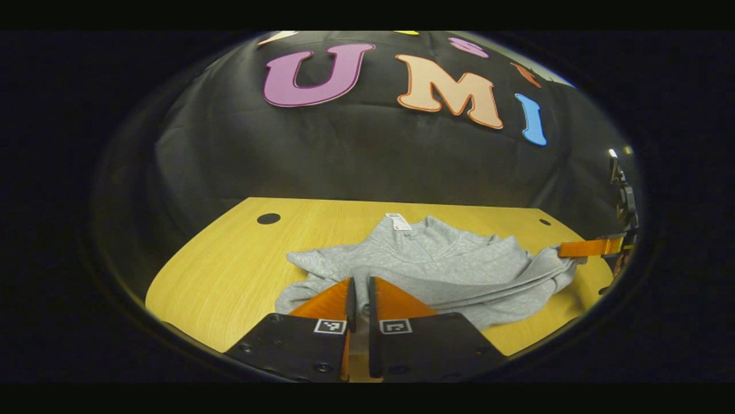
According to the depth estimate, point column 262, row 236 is 347 millimetres from the camera.
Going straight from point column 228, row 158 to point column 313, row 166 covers 320 millimetres.
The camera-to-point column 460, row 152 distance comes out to 514 millimetres.
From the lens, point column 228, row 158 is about 462 millimetres away.
